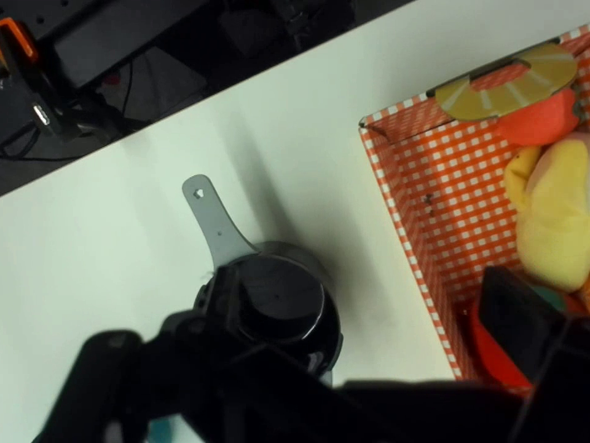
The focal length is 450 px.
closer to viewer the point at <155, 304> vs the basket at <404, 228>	basket at <404, 228>
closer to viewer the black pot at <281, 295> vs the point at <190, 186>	point at <190, 186>
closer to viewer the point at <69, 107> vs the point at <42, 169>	point at <69, 107>
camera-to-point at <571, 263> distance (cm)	35.2
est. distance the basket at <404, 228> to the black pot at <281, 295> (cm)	13.6
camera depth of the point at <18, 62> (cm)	34.4
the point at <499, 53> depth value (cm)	38.9
